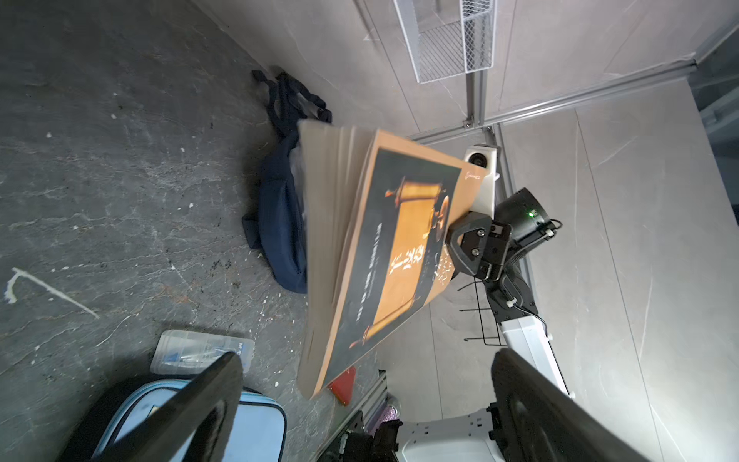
I'd like the distance from the camera to the surface at <165, 328>. Round it. Answer in a sentence.
It's 29 cm away.

how far the surface at <623, 407> from the surface at <73, 372>
Round it. Tell me briefly.
Just about 104 cm.

What distance separates the surface at <359, 77> from the camera? Round it. Tell me briefly.
Looks like 64 cm.

What depth would a depth sensor at the camera report for the surface at <73, 372>? Round it. Tell me briefly.
Close to 22 cm.

Checking: how far is the surface at <135, 372> from my camera right now? Round it. Tell me briefly.
About 26 cm from the camera.

I'm trying to figure out if the surface at <623, 407> or the surface at <556, 441> is closer to the camera. Which? Tell me briefly.
Closer: the surface at <556, 441>

